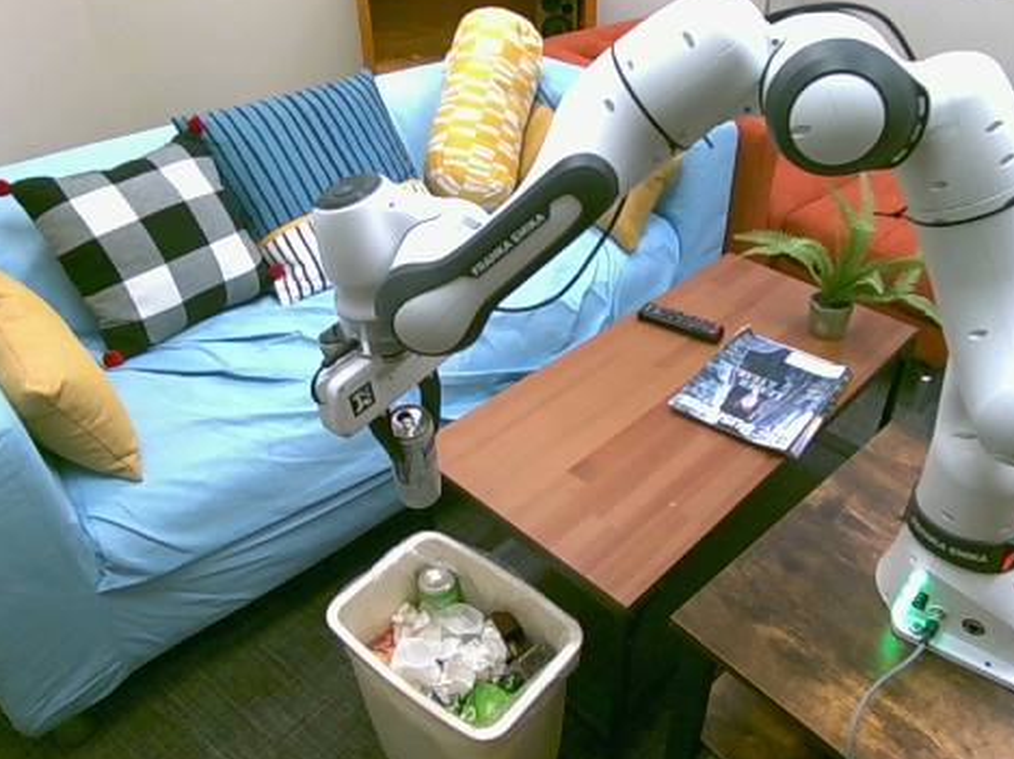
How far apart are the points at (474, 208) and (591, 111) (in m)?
0.190
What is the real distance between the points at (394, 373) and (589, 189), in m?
0.351
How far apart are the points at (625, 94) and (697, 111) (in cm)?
6.1
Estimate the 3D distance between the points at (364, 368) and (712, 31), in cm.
48.5
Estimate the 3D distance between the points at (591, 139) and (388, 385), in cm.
38.4
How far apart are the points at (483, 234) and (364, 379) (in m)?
0.265
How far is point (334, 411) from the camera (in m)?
0.896
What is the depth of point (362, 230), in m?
0.813
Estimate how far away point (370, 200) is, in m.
0.808
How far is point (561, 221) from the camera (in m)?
0.729
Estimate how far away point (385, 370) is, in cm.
93.5
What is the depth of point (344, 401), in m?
0.895
